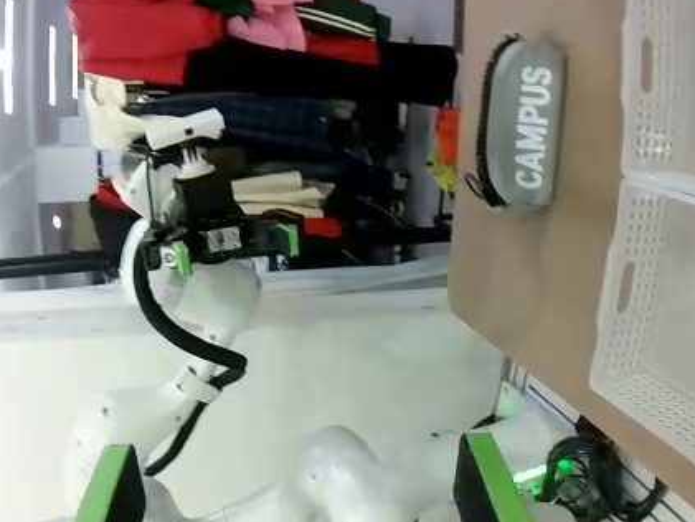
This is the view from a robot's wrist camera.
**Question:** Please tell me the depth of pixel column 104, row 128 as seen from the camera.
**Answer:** 165.7 cm.

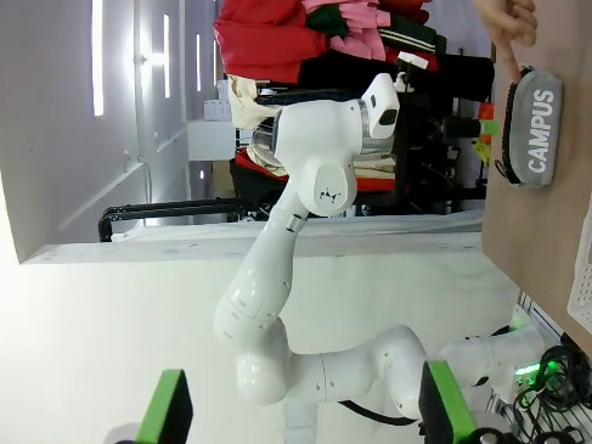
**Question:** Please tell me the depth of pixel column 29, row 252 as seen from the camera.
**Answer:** 193.2 cm.

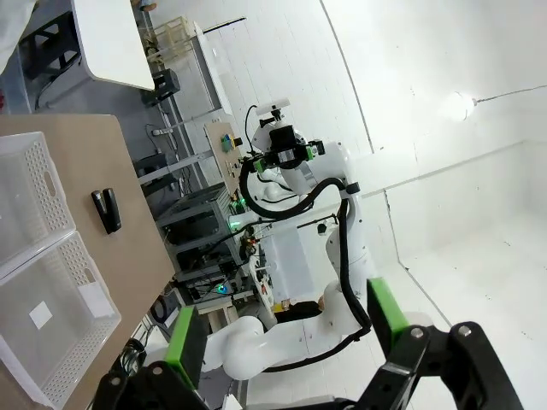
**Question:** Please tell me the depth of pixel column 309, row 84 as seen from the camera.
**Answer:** 343.5 cm.

